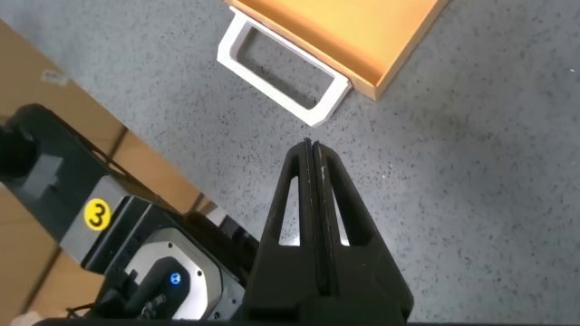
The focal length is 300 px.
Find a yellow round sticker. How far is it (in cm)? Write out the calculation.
Position in the image: (97, 211)
Endpoints: (97, 198), (97, 230)
Size in the image = 230 - 198 = 32 px
True size: about 4.8 cm
Distance from the camera = focal length * true size / size in the image = 300 * 4.8 / 32 = 45.0 cm
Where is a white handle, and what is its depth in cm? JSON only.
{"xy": [314, 116], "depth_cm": 29.2}
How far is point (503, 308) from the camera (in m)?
0.275
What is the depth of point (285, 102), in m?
0.302
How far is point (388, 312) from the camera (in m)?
0.061
